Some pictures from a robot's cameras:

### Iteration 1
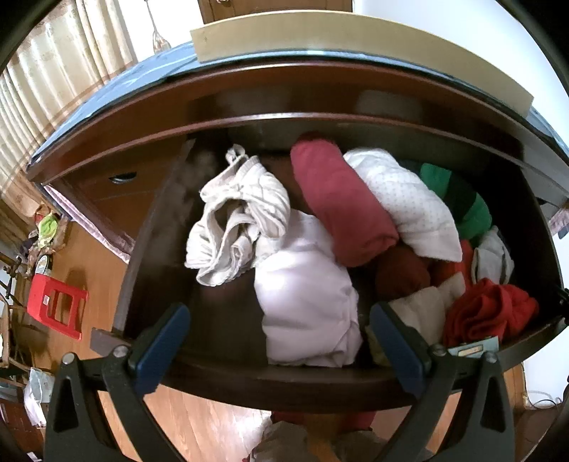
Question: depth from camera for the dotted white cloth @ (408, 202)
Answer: 157 millimeters

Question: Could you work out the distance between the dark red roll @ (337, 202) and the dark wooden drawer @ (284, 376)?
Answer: 135 millimeters

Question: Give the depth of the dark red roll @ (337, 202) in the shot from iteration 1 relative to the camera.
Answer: 175 millimeters

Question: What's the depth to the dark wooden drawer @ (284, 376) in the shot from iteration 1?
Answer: 92 millimeters


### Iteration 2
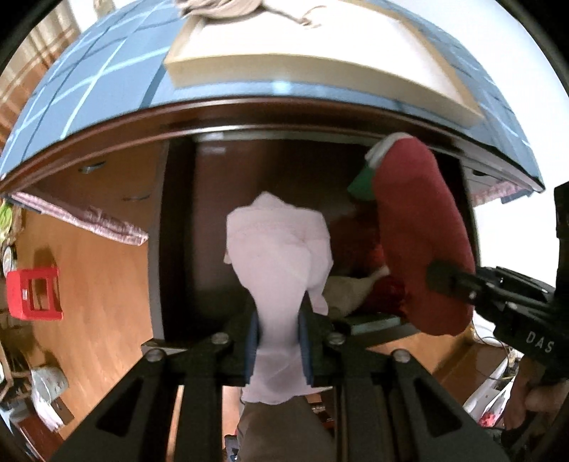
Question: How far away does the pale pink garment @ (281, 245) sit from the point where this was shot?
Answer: 127 millimeters

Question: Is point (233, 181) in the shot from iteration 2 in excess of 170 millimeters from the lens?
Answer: yes


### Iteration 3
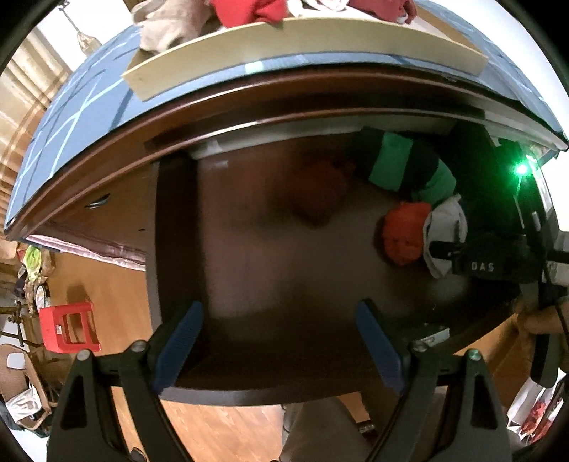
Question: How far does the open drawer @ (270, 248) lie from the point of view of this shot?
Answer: 225 millimeters

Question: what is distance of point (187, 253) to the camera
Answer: 211 millimeters


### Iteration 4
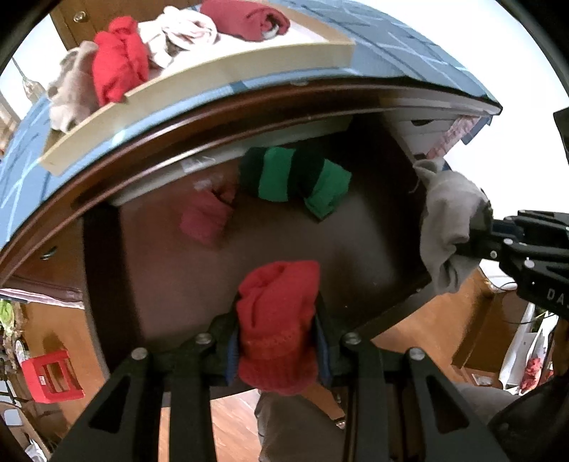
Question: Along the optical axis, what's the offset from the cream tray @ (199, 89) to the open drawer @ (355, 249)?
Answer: 107 millimeters

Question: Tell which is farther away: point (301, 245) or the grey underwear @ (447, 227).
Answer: point (301, 245)

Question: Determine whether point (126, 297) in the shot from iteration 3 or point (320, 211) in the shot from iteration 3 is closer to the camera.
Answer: point (320, 211) in the shot from iteration 3

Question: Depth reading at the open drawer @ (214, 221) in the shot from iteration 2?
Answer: 267 millimeters

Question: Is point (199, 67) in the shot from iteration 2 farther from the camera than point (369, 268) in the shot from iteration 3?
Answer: no

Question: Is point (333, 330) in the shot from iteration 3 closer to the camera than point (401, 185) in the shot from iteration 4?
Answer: yes

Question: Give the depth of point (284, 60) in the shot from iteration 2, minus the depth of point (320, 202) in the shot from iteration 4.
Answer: -135 millimeters

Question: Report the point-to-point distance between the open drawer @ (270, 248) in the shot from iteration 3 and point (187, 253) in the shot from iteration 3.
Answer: 86 millimeters

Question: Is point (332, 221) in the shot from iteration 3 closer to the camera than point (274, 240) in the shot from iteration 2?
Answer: no

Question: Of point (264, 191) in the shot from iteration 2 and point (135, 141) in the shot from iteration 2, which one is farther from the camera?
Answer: point (264, 191) in the shot from iteration 2

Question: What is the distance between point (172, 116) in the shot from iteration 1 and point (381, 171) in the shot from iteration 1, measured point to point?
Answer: 202 millimeters

